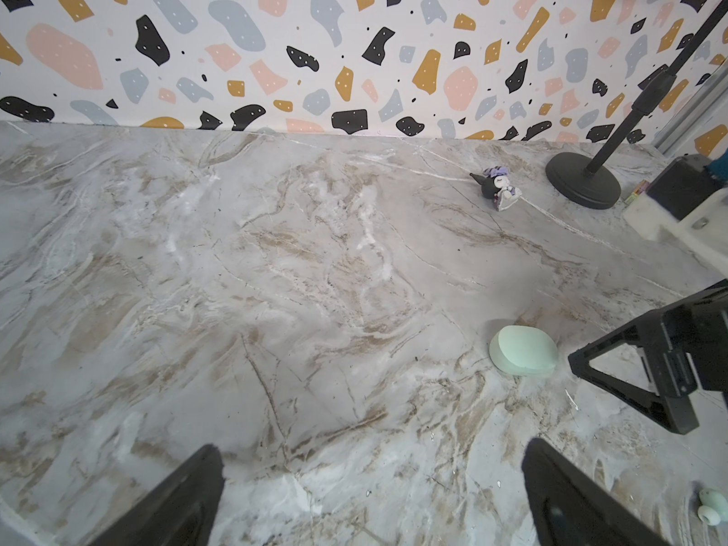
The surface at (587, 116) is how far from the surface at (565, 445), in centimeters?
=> It's about 56.9 centimeters.
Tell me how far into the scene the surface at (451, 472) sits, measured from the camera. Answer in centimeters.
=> 22.9 centimeters, roughly.
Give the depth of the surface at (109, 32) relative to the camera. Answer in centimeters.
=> 35.5 centimeters.
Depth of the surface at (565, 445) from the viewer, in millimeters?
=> Roughly 254 millimeters from the viewpoint.
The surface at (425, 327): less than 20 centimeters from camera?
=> No.
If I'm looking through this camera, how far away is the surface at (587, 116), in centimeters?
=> About 56.9 centimeters from the camera.
